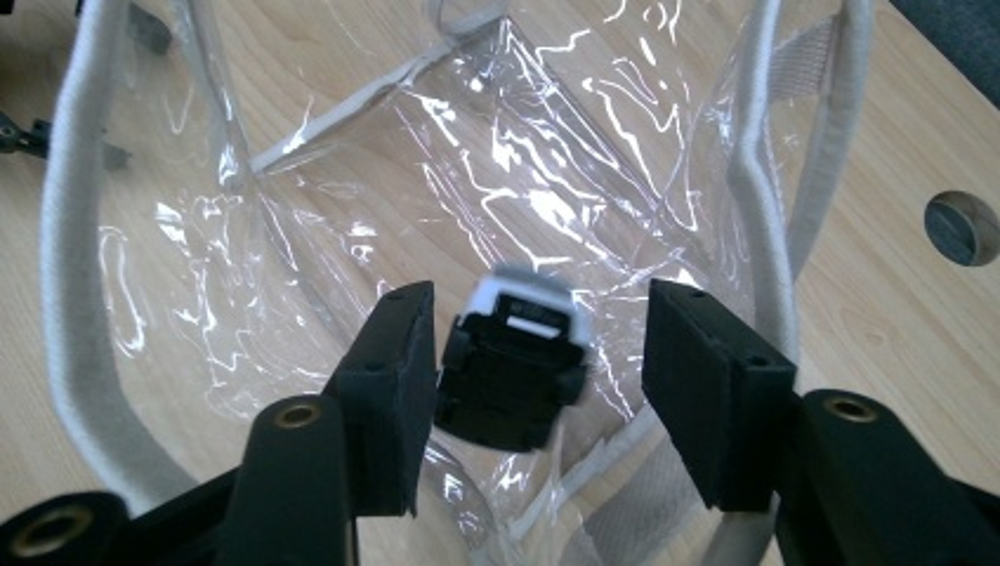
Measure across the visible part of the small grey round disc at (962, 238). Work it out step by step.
True span ≈ 4.6 cm
Opposite edges: (962, 192), (962, 265)
Span in pixels = 265 - 192 = 73 px
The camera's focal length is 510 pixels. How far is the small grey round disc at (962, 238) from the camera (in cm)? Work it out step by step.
Distance from the camera = focal length × true span / span in pixels = 510 × 4.6 / 73 = 32.1 cm
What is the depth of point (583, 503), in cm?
25.6
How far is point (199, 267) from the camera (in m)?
0.27
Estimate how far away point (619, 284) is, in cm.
28.5
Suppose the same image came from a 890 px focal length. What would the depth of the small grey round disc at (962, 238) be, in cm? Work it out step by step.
Distance from the camera = focal length × true span / span in pixels = 890 × 4.6 / 73 = 56.1 cm
